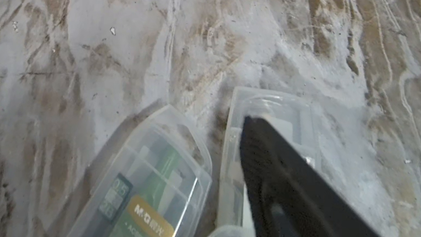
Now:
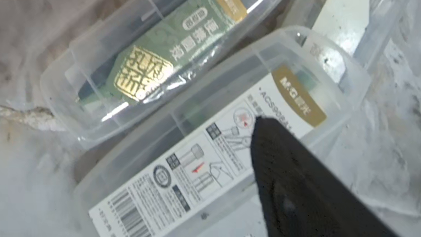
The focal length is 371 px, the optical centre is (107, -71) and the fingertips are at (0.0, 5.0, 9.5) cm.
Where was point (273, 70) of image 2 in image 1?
out of view
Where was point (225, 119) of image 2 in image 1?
out of view
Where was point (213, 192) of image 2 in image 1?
out of view
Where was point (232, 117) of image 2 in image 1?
out of view
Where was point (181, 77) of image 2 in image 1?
out of view
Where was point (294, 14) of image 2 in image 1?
[222, 211]
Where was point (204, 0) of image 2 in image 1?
[126, 231]
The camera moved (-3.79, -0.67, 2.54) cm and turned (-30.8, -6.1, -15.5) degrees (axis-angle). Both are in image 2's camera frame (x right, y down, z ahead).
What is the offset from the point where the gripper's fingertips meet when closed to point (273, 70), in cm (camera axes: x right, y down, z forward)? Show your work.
Same point in image 1: out of view, so can't triangulate
Depth: about 15.6 cm
Right of the camera: about 7.0 cm
Down from the camera: about 5.5 cm
From the fingertips = (right, down, depth) - fingertips = (7.0, 5.5, 15.6) - (0.0, 5.0, 9.5) = (7.0, 0.5, 6.1) cm
Between the fingers? no
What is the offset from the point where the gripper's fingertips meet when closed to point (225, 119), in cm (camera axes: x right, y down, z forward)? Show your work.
Same point in image 1: out of view, so can't triangulate
Depth: about 15.9 cm
Right of the camera: about 5.1 cm
Down from the camera: about 7.6 cm
From the fingertips = (right, down, depth) - fingertips = (5.1, 7.6, 15.9) - (0.0, 5.0, 9.5) = (5.1, 2.6, 6.4) cm
Between the fingers? no
